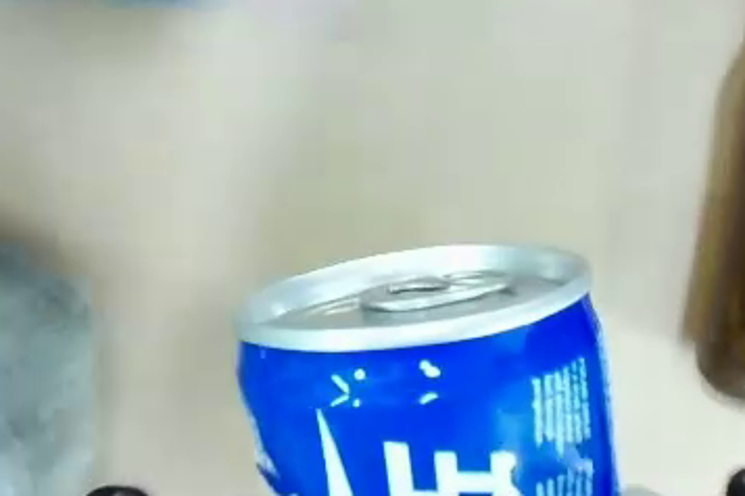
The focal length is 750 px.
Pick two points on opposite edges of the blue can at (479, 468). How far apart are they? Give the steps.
Physical size ≈ 4.4 cm
Edge pixels: (276, 492), (612, 453)
Size in pixels = √((612 - 276)² + (492 - 453)²) = 338 px
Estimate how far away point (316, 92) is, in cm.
22.0
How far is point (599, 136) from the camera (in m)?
0.239
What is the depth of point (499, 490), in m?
0.086
